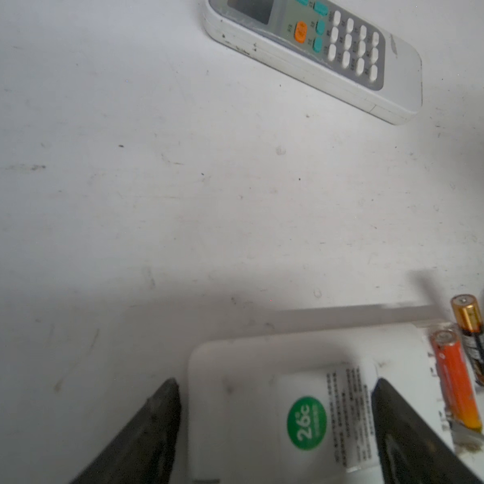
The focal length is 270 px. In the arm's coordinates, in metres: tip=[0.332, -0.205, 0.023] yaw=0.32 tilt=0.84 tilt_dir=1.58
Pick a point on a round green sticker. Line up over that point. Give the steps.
Round green sticker: at (305, 424)
Spot straight below the gripper: (271, 393)
Error right in the image ≈ 0.011 m
Error up in the image ≈ -0.010 m
Image right, in the arm's axes = (cos(yaw), sin(yaw)) = (cos(0.32), sin(0.32)) = (0.949, 0.315)
Image up, in the arm's axes = (-sin(yaw), cos(yaw)) = (-0.315, 0.949)
Move = error right × image right + error up × image up = 0.011 × (0.949, 0.315) + (-0.010) × (-0.315, 0.949) = (0.014, -0.006) m
Target = tip + move = (0.332, -0.205) + (0.014, -0.006) = (0.346, -0.211) m
Length of the move = √(0.014² + (-0.006)²) = 0.015 m
Already lined up (within 0.02 m)? 0.015 < 0.02, so yes
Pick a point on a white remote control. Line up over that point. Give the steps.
White remote control: at (305, 37)
Spot straight below the gripper: (271, 393)
Error right in the image ≈ 0.019 m
Error up in the image ≈ 0.161 m
Image right, in the arm's axes = (cos(yaw), sin(yaw)) = (cos(0.32), sin(0.32)) = (0.949, 0.315)
Image up, in the arm's axes = (-sin(yaw), cos(yaw)) = (-0.315, 0.949)
Move = error right × image right + error up × image up = 0.019 × (0.949, 0.315) + 0.161 × (-0.315, 0.949) = (-0.033, 0.159) m
Target = tip + move = (0.332, -0.205) + (-0.033, 0.159) = (0.299, -0.046) m
Length of the move = √((-0.033)² + 0.159²) = 0.162 m
Already lined up (within 0.02 m)? 0.162 ≥ 0.02, so no
